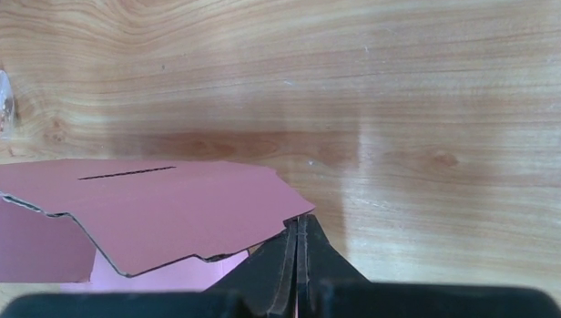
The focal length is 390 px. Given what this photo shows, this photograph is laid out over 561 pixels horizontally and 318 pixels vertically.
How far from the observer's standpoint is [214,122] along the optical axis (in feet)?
0.726

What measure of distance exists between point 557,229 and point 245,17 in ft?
0.547

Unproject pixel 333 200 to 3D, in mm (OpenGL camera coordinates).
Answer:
(26, -20, -191)

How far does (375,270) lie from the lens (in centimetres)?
18.7

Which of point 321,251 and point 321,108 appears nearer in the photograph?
point 321,251

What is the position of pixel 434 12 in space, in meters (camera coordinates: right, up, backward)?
(0.061, 0.058, -0.154)

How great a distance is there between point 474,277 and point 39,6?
1.047 feet

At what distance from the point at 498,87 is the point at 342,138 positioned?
68 mm

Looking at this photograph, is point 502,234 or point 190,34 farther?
point 190,34

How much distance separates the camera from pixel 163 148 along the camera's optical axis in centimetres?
24.6

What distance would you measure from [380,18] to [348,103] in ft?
0.124

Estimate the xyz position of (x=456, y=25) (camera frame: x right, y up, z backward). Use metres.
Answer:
(0.068, 0.051, -0.151)

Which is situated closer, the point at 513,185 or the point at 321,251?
the point at 321,251

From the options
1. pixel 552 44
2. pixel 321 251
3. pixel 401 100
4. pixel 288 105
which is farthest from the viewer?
pixel 288 105

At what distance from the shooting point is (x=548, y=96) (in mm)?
139

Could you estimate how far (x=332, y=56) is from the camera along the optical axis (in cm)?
17.9

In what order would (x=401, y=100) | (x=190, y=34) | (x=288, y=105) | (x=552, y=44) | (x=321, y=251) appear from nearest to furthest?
(x=321, y=251), (x=552, y=44), (x=401, y=100), (x=288, y=105), (x=190, y=34)

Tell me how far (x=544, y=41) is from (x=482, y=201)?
64mm

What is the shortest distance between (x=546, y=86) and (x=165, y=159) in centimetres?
20.3

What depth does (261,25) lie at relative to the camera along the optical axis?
195 mm

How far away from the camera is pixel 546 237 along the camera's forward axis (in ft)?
0.480

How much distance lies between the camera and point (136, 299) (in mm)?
34

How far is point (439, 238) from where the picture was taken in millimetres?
168
